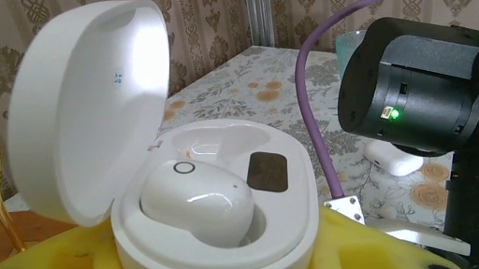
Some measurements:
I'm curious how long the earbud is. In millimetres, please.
20 mm
